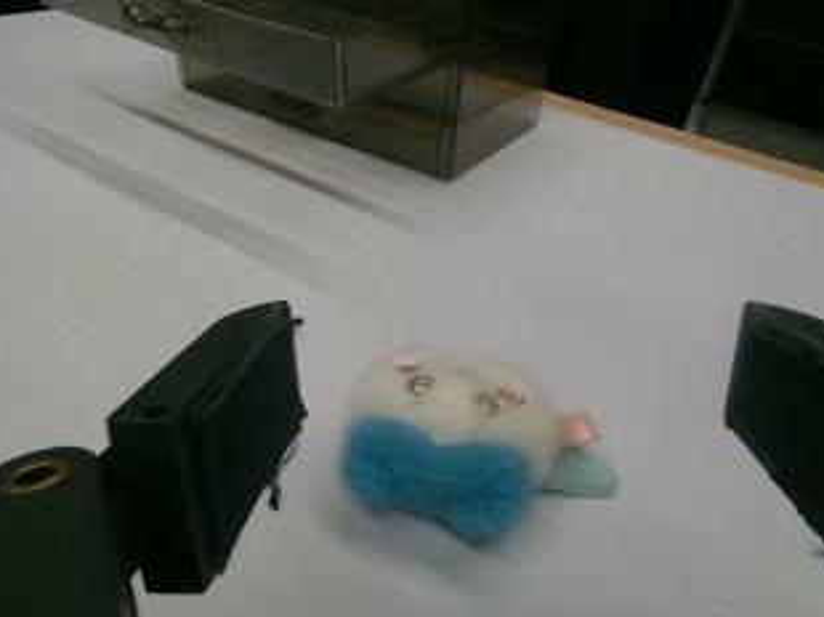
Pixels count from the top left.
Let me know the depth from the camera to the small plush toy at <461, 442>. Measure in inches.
6.4
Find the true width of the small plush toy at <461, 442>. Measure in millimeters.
54
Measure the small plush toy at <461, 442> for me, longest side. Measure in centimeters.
9.0
